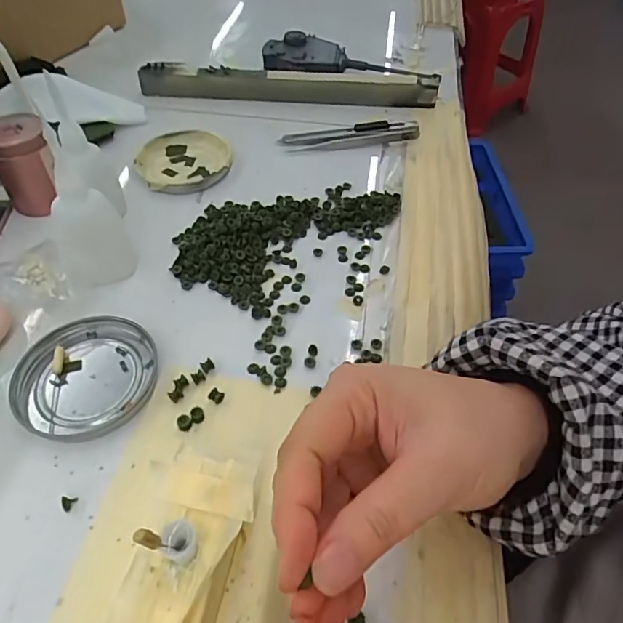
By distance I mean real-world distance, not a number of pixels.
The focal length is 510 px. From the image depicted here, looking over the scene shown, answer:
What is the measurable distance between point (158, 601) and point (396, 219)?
28.9cm

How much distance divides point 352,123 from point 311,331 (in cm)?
24.6

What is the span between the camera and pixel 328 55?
51.6cm

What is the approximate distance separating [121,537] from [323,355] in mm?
143

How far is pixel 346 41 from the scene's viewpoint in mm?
1152

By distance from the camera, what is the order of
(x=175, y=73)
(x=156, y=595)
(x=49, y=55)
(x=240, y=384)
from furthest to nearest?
1. (x=49, y=55)
2. (x=175, y=73)
3. (x=240, y=384)
4. (x=156, y=595)

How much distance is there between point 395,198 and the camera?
0.404m

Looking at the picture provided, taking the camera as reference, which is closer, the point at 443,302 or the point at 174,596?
the point at 174,596

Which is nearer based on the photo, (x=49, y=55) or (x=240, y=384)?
(x=240, y=384)

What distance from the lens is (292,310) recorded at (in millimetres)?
342

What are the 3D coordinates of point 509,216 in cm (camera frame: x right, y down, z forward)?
(40.8, -19.8, 104.4)

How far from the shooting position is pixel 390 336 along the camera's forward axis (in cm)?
33.0

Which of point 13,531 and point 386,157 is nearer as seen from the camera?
point 13,531

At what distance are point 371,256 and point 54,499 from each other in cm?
24.4

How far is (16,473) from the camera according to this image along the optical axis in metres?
0.273

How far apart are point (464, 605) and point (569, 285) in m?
1.588

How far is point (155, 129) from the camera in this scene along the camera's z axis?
1.568 feet

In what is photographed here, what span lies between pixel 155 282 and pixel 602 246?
1621 millimetres

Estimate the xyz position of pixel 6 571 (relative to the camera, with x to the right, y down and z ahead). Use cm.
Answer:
(-14.0, 11.9, 24.8)

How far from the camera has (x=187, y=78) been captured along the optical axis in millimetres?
500

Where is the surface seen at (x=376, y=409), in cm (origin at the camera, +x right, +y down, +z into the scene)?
(2.6, 3.8, 20.4)

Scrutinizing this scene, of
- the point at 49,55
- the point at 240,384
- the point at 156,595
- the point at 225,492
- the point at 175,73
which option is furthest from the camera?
the point at 49,55

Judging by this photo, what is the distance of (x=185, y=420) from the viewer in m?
0.288
